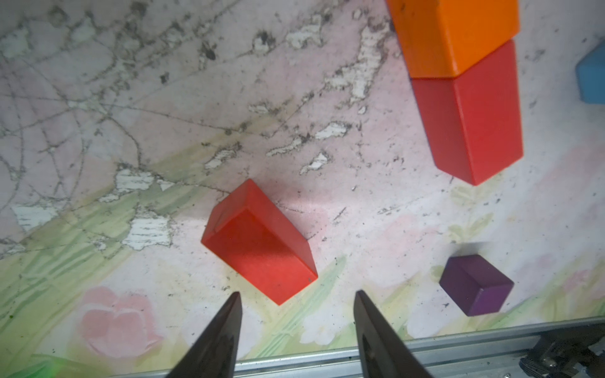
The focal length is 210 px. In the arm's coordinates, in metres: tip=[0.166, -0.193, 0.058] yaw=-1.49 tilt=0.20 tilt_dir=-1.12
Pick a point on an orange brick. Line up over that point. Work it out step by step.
Orange brick: pixel (448, 32)
Spot straight below the gripper: (292, 271)
Error right in the picture: about 0.060 m
Error up in the picture: about 0.102 m
Picture right, in the arm's axes = (cos(yaw), sin(yaw)) = (cos(-1.49), sin(-1.49)) = (0.081, -0.997)
Picture up, in the arm's axes = (-sin(yaw), cos(yaw)) = (0.997, 0.081)
Move = error right * picture right + error up * picture up = 0.060 * (0.081, -0.997) + 0.102 * (0.997, 0.081) = (0.107, -0.052) m
Goal = tip + move = (0.166, -0.193) + (0.107, -0.052) = (0.273, -0.245) m
Distance to move = sqrt(0.107^2 + (-0.052)^2) = 0.119 m
Lined up already (within 0.02 m)? 0.119 >= 0.02, so no
